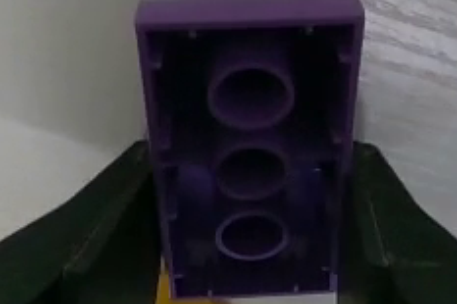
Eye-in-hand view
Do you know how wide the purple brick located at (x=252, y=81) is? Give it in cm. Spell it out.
Three centimetres
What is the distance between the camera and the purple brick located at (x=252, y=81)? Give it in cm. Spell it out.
Twelve centimetres
